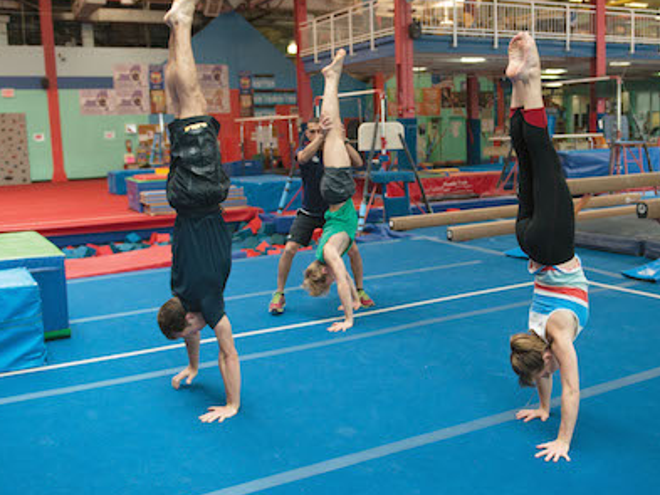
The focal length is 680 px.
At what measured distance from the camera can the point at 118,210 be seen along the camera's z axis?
41.3 feet

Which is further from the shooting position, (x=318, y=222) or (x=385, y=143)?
(x=385, y=143)

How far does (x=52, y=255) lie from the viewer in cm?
544

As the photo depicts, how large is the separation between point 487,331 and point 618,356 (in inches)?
40.7

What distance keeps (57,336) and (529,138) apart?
4.12m

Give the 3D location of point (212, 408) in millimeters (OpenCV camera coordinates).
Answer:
(-646, 896, 3921)

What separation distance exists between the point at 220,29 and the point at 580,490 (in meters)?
23.0

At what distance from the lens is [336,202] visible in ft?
18.0

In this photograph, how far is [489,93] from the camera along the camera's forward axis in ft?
86.8

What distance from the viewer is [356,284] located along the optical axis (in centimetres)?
621

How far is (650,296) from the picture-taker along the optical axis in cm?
581

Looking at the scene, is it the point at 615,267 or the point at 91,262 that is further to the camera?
the point at 91,262

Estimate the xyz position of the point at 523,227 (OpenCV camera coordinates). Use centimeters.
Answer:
(90, -9, 314)

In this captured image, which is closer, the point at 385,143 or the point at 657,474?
the point at 657,474

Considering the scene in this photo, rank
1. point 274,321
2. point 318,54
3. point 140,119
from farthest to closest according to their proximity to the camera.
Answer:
point 140,119 > point 318,54 > point 274,321

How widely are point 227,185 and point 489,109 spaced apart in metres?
24.1

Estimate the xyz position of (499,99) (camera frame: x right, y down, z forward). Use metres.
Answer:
(6.36, -5.55, 25.09)

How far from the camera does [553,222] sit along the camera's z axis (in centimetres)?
301

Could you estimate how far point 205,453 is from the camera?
3.42m

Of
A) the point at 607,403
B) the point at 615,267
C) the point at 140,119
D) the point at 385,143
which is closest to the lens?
the point at 607,403

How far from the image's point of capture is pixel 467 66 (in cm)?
1875

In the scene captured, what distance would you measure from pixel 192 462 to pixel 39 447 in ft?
2.80

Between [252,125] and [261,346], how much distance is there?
19531 millimetres
